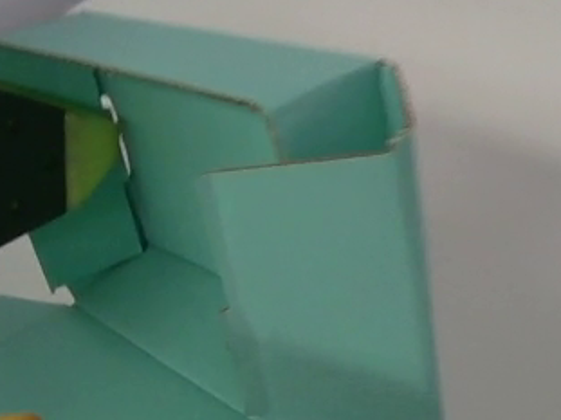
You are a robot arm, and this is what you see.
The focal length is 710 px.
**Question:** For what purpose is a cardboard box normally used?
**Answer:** It is normally used for packing, storing or shipping items.

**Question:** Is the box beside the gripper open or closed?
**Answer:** It is open.

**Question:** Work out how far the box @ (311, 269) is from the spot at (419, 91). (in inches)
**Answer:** 14.3 in

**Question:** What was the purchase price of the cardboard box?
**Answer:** Cannot be determined from the photo.

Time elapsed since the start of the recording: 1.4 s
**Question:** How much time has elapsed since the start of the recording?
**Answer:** 1.4 s

